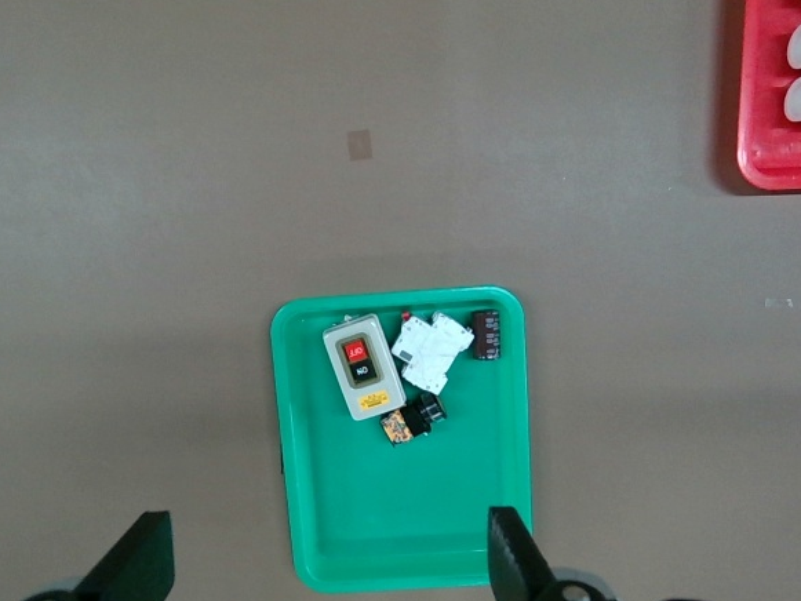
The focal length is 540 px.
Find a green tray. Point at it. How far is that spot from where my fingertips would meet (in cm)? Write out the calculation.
Where the fingertips would meet: at (333, 519), depth ≈ 16.4 cm
Green tray: at (385, 517), depth ≈ 60.9 cm
Forward = object depth - fingertip depth = 60.9 - 16.4 = 44.5 cm
Right of the fingertips ≈ 3.1 cm
Down from the fingertips ≈ 16.6 cm
Total distance = sqrt(forward^2 + right^2 + down^2) = sqrt(44.5^2 + 3.1^2 + 16.6^2) = 47.6 cm
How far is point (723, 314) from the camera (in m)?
0.57
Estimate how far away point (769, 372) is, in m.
0.57
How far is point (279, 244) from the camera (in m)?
0.57
